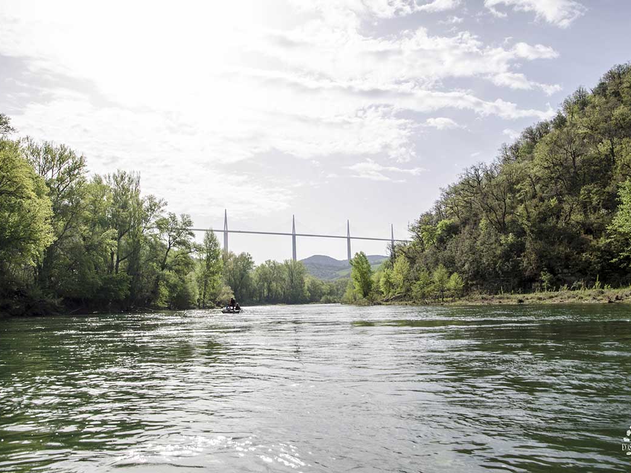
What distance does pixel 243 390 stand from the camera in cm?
1091

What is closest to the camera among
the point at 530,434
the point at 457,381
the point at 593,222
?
the point at 530,434

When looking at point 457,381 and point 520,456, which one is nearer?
point 520,456

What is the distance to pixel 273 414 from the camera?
8.62 metres

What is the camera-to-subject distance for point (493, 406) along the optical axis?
8649mm

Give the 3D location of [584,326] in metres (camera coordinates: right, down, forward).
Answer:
(13.77, 4.59, 23.61)

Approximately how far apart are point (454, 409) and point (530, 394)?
83.5 inches

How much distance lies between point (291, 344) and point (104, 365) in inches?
328

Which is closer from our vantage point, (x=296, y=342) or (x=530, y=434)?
(x=530, y=434)

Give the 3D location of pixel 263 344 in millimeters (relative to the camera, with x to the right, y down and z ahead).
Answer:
(-2422, 5036, 21710)

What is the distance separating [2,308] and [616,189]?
87.0 metres

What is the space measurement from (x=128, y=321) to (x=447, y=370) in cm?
3748

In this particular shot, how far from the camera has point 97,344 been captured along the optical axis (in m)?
22.0

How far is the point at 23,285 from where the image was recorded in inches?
2096

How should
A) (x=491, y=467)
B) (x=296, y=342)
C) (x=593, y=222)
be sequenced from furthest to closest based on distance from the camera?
(x=593, y=222) → (x=296, y=342) → (x=491, y=467)

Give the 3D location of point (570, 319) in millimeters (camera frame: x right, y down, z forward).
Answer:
(15893, 5180, 28807)

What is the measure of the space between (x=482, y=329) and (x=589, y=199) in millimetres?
64223

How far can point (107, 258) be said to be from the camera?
72.7m

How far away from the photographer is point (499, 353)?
15.8 meters

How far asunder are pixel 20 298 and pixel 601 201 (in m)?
84.6

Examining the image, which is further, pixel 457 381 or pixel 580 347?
pixel 580 347

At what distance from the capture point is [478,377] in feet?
38.1

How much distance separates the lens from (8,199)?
46.2 metres
